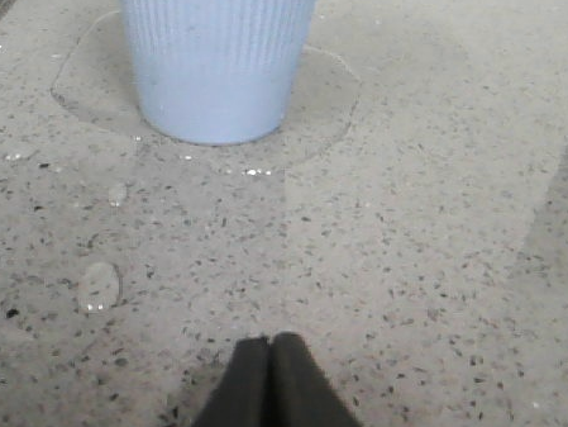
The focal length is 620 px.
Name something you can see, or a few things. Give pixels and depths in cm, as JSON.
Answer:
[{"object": "ribbed light-blue cup", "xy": [214, 25], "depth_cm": 19.0}]

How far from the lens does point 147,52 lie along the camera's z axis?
210 mm

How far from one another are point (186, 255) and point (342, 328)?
2.03 inches

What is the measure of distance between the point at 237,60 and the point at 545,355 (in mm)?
128

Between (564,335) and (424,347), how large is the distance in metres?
0.045

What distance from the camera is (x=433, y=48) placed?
33.3 cm

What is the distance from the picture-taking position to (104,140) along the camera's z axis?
0.226 meters

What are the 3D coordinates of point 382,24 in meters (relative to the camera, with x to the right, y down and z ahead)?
(0.055, -0.104, 0.348)

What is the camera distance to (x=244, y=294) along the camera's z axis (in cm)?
18.0

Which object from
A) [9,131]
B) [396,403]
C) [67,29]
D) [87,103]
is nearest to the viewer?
[396,403]

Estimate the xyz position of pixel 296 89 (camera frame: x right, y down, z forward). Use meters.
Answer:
(0.006, -0.055, 0.276)

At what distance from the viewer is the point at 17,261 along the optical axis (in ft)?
0.578

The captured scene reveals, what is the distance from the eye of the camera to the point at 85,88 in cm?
25.2

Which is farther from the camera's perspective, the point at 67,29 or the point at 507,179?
the point at 67,29

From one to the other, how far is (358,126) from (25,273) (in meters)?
0.145

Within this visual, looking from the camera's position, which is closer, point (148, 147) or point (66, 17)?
point (148, 147)

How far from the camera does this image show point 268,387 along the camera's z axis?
101mm

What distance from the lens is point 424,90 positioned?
0.293 meters
